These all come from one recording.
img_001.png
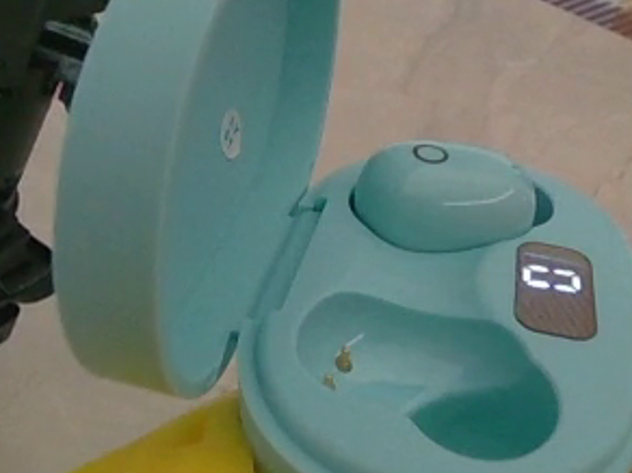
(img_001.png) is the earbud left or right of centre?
right
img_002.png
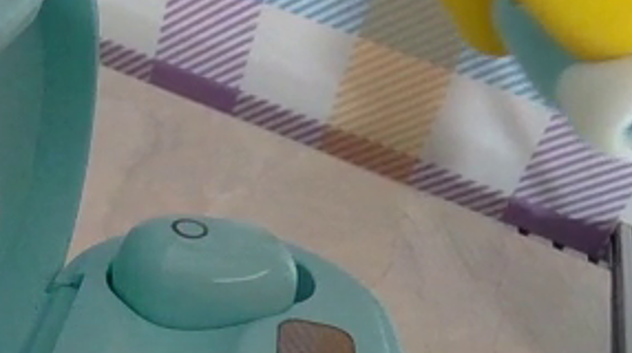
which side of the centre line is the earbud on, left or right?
left
